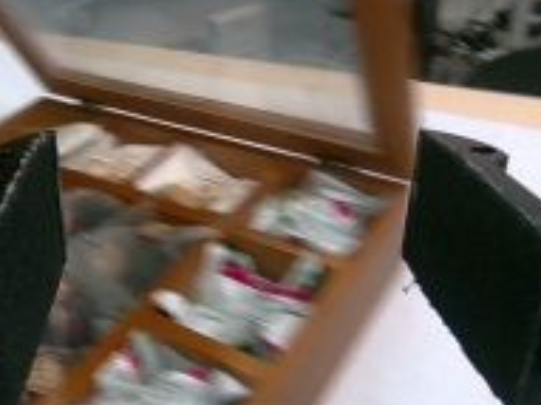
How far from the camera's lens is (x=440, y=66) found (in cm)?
200.2

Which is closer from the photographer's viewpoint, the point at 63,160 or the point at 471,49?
the point at 63,160

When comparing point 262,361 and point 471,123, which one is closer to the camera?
point 262,361

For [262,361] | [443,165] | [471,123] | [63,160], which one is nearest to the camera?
[443,165]

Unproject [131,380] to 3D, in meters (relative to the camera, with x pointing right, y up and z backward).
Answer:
(-0.051, -0.066, -0.221)

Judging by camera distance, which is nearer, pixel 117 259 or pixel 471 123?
pixel 117 259

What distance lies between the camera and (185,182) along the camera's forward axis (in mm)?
322

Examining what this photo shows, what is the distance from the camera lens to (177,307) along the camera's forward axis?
24.7 cm

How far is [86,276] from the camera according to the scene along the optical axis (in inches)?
10.42

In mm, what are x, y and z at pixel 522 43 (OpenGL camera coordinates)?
(666, 425, -1754)

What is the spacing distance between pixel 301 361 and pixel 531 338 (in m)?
0.149

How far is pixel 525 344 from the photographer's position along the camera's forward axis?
0.279 ft

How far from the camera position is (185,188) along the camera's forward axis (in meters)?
0.318

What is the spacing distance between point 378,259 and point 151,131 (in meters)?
0.160

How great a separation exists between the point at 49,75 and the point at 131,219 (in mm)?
154

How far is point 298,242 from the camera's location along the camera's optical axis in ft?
0.912

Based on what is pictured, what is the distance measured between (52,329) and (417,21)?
1748mm

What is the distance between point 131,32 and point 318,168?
11.9 centimetres

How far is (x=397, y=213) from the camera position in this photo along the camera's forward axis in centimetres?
29.4

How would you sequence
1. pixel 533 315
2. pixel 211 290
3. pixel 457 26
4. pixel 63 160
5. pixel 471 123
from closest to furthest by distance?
pixel 533 315 → pixel 211 290 → pixel 63 160 → pixel 471 123 → pixel 457 26

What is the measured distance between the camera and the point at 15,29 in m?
0.360

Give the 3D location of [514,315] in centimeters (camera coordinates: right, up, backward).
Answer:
(3.2, -1.5, -8.7)

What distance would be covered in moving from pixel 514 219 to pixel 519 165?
1.113ft
